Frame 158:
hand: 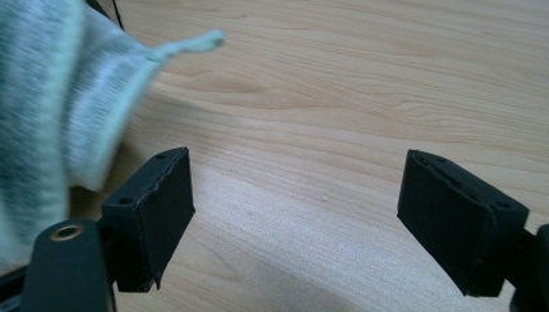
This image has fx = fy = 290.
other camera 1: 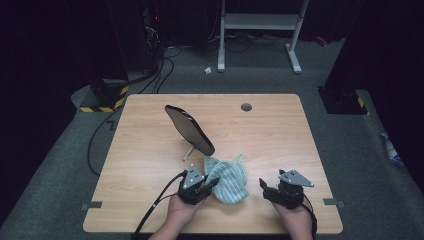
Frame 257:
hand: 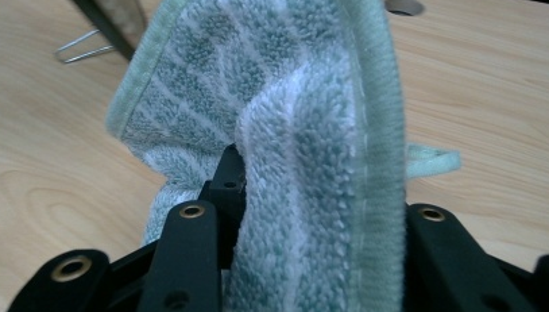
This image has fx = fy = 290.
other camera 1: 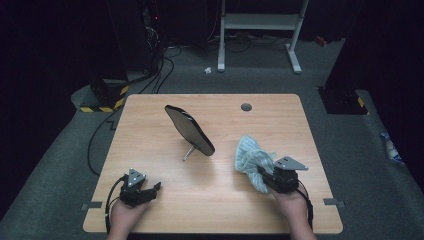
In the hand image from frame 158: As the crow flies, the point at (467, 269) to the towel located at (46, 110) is 6.4 in.
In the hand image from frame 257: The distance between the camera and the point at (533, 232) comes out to 6.9 in.
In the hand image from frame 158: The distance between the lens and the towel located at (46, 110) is 4.9 in.
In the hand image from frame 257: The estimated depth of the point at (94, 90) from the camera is 10.0 in.
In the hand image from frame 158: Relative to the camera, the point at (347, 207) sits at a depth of 6.3 in.
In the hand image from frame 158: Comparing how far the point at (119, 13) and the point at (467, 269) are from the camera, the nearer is the point at (467, 269).
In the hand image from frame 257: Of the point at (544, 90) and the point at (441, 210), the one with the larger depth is the point at (544, 90).
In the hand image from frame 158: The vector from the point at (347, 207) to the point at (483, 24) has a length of 10.3 in.
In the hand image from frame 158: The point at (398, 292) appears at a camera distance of 5.3 in.
